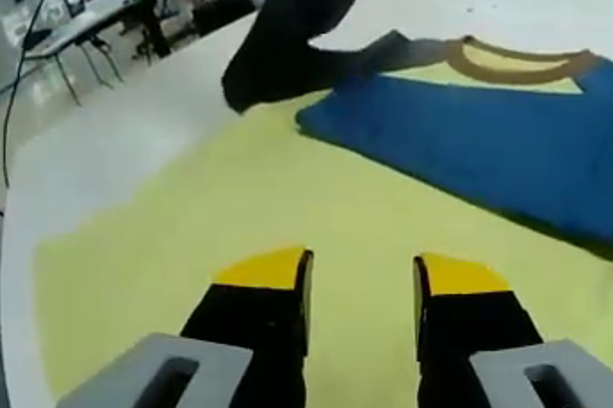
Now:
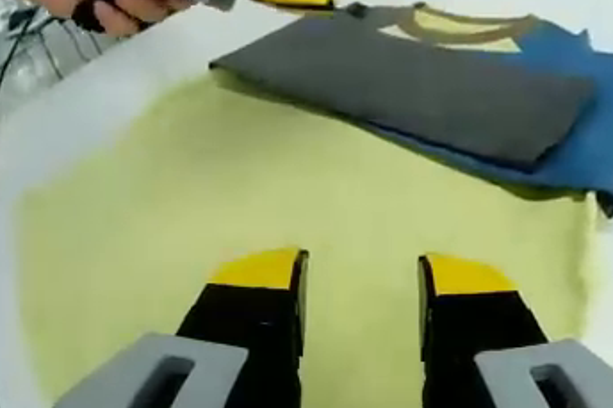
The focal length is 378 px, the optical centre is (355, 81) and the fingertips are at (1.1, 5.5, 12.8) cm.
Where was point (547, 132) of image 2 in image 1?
out of view
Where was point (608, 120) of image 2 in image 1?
out of view
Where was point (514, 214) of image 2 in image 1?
[599, 277]
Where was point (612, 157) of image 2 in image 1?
out of view
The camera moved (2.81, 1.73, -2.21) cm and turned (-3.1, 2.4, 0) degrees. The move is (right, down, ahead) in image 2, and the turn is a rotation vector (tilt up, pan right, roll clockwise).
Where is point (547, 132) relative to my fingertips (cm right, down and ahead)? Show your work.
In image 1: out of view, so can't triangulate
Depth ≈ 18.0 cm
Right of the camera ≈ 10.1 cm
Down from the camera ≈ 2.7 cm
Offset = (right, down, depth) - fingertips = (10.1, 2.7, 18.0) - (1.1, 5.5, 12.8) = (9.0, -2.8, 5.2) cm
Would closing now pinch that exact spot? no
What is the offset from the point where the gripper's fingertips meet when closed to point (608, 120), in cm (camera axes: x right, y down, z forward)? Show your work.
In image 1: out of view, so can't triangulate
Depth ≈ 17.4 cm
Right of the camera ≈ 13.9 cm
Down from the camera ≈ 2.1 cm
Offset = (right, down, depth) - fingertips = (13.9, 2.1, 17.4) - (1.1, 5.5, 12.8) = (12.8, -3.4, 4.6) cm
Would closing now pinch that exact spot? no
